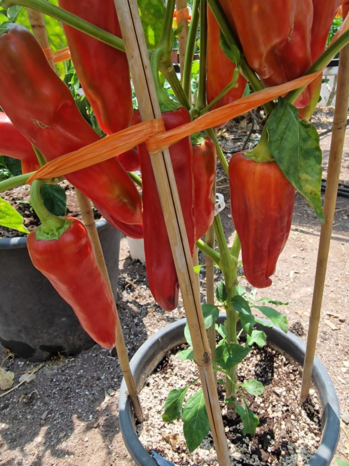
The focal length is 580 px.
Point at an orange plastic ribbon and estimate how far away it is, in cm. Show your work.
Position in the image: (100, 150)
Edges: (26, 181), (163, 123)
Apparent size = √((163 - 26)² + (181 - 123)²) = 149 px
Physical size ≈ 12.4 cm
Distance = focal length · physical size / apparent size = 580 · 12.4 / 149 = 48.3 cm
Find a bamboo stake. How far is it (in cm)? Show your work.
Position in the image: (94, 240)
Edges: (29, 8), (141, 419)
Apparent size = √((141 - 29)² + (419 - 8)²) = 426 px
Physical size ≈ 51.2 cm
Distance = focal length · physical size / apparent size = 580 · 51.2 / 426 = 69.7 cm
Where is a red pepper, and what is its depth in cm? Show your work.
Position in the image: (155, 214)
Edges: (161, 305), (172, 111)
Apparent size = √((172 - 161)² + (305 - 111)²) = 194 px
Physical size ≈ 18.2 cm
Distance = focal length · physical size / apparent size = 580 · 18.2 / 194 = 54.4 cm
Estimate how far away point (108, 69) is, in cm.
53.3
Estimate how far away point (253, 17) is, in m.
0.464
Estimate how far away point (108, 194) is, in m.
0.551
